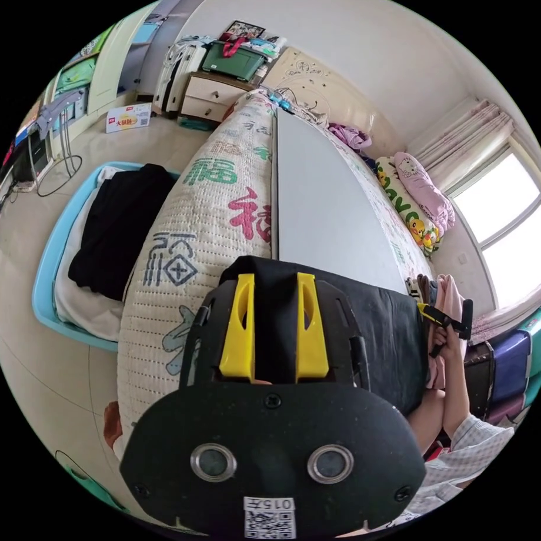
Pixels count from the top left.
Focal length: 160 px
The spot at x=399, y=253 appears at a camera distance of 23.9 in.
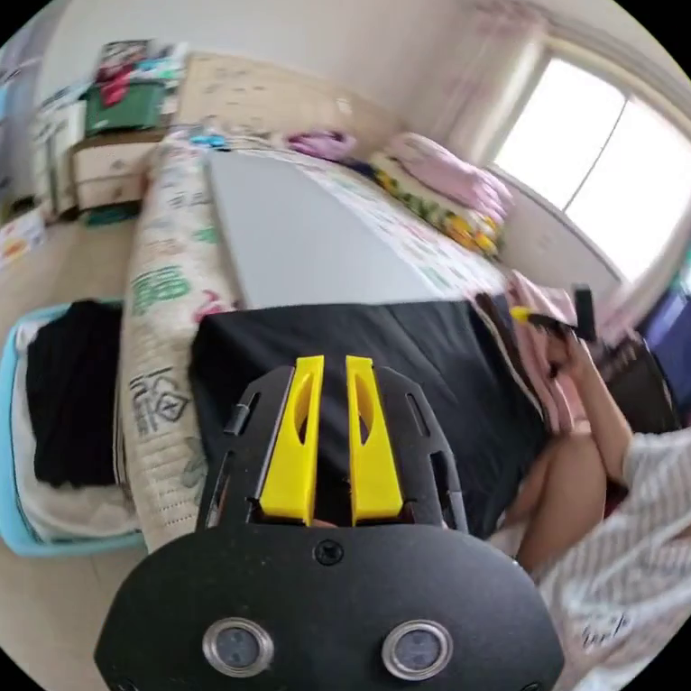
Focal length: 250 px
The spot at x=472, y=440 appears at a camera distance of 12.7 in.
